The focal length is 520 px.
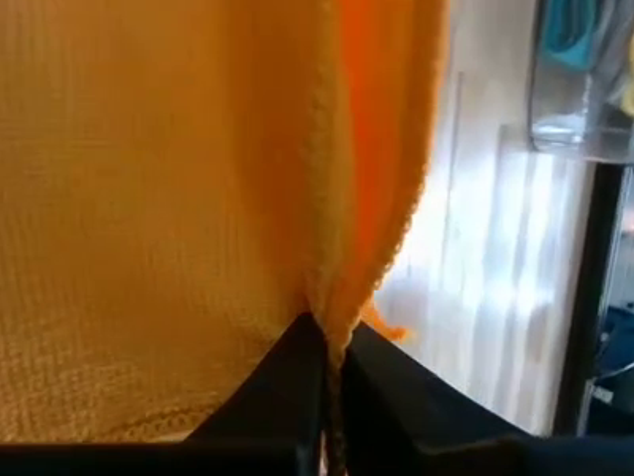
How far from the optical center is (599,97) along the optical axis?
299 mm

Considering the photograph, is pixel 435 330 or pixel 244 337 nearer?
pixel 244 337

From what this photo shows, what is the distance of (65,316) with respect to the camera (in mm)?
109

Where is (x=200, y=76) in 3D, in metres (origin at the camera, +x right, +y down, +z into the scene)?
(-0.028, -0.039, 0.124)

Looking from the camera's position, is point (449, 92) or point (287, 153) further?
point (449, 92)

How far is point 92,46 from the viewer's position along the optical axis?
4.04 inches

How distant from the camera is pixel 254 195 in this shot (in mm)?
142

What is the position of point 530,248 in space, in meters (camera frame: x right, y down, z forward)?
(0.135, 0.007, 0.338)

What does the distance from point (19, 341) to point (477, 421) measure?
9.0cm

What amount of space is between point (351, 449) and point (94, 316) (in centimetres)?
6.6

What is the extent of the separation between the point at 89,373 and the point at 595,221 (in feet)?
1.371

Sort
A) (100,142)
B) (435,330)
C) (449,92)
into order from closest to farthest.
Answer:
(100,142)
(449,92)
(435,330)

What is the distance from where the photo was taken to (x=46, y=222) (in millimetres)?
102

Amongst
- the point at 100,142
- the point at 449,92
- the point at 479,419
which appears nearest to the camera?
the point at 479,419

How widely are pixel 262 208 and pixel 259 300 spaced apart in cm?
2.7

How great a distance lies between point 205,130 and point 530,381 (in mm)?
360

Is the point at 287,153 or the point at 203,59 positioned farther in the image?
the point at 287,153

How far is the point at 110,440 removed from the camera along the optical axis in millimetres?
123

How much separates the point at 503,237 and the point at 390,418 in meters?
0.254

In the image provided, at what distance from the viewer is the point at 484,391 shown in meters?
0.327

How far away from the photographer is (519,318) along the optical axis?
349mm

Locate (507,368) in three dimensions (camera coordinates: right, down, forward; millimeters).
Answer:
(127, 88, 353)

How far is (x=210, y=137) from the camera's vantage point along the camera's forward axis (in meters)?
0.129
